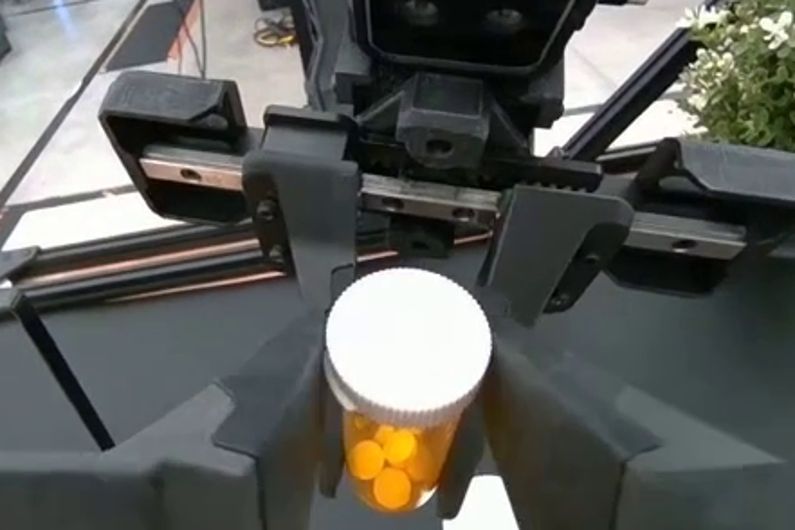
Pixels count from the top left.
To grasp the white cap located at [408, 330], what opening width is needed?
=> 2.6 centimetres.
